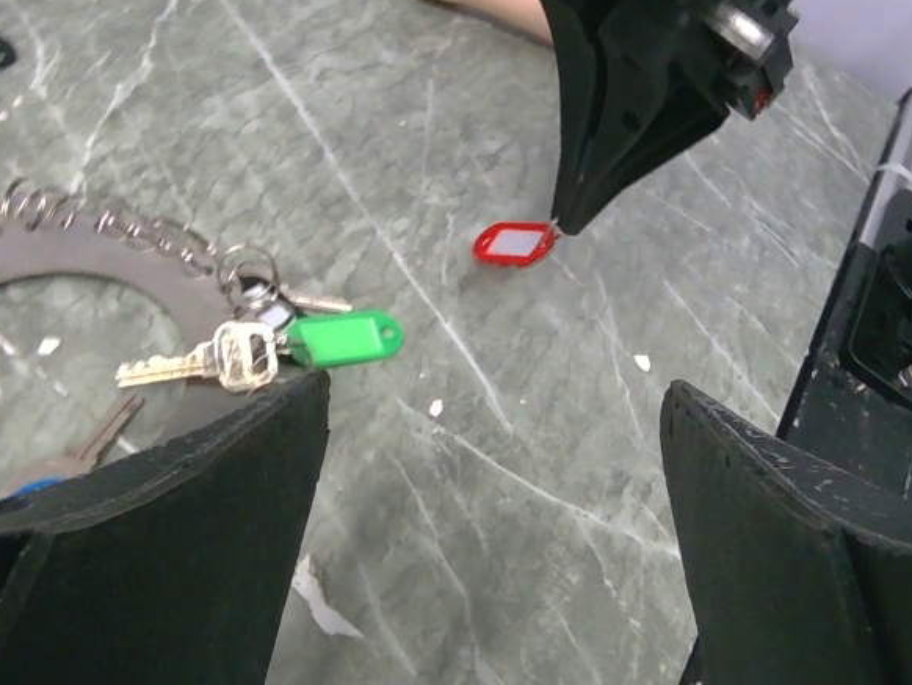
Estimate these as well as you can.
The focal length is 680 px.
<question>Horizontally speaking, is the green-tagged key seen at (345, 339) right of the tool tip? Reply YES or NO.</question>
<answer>NO</answer>
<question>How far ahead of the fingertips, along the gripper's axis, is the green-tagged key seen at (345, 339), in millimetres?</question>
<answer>84 millimetres.</answer>
